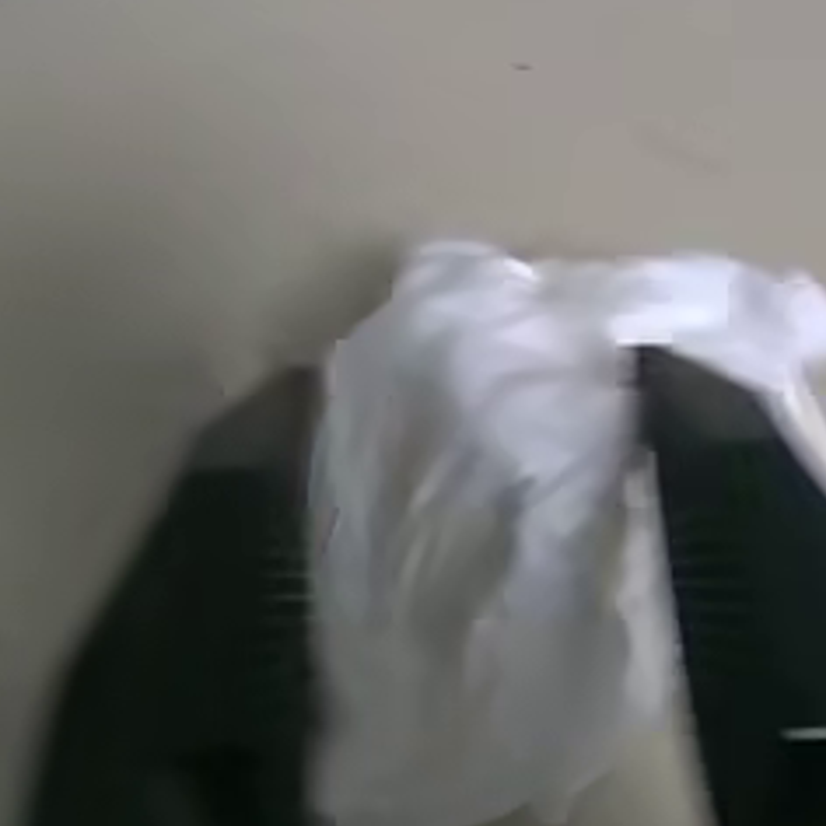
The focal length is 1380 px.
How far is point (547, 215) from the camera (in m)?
0.179
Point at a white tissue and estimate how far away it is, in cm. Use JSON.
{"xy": [498, 652], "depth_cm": 12.8}
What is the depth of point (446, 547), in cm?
13.0
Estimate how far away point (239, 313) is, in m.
0.171
